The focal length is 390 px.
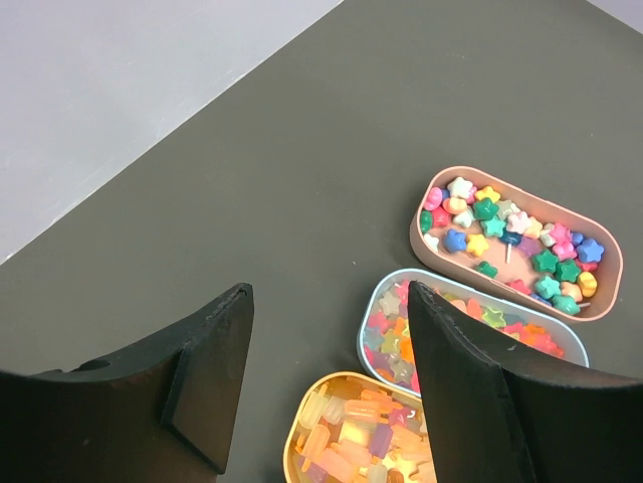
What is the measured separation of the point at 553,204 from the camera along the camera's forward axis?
0.370 m

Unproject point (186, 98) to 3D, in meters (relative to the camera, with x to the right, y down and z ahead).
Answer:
(-0.150, -0.154, 0.417)

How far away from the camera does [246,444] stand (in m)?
0.329

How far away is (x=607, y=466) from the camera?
46 millimetres

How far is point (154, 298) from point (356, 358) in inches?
7.75

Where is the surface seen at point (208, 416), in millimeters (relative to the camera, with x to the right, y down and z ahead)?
(-29, 43, 97)

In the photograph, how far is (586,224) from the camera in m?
0.371

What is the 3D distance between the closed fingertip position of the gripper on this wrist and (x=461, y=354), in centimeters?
7.0

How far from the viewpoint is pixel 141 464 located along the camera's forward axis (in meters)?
0.068

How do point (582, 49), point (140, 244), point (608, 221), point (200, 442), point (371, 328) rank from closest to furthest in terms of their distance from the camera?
point (200, 442) < point (371, 328) < point (140, 244) < point (608, 221) < point (582, 49)

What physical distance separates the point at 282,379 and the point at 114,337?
158 mm

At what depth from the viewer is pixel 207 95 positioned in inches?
17.19

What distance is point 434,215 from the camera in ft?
1.286

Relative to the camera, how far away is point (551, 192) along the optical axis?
0.425 metres

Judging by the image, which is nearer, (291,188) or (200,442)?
(200,442)

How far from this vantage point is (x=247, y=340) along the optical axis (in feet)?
0.456

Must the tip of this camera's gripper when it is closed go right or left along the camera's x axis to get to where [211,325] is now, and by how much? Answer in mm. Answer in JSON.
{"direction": "left", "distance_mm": 31}

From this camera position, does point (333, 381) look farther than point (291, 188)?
No

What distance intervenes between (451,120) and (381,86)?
0.301 ft

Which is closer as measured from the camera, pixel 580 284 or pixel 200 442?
pixel 200 442

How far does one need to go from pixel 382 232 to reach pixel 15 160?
32.9 centimetres

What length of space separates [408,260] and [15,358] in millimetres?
371

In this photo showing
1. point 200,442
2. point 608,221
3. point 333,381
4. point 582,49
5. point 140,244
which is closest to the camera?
point 200,442

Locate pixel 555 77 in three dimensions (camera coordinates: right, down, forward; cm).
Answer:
(28.3, -20.3, 48.0)

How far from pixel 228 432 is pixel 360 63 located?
0.455m

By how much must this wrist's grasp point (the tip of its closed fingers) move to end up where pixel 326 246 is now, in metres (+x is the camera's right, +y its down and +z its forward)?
(-0.002, -0.015, 0.243)

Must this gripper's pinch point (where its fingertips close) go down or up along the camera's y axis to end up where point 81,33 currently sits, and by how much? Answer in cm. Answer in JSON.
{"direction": "up", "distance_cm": 17.7}
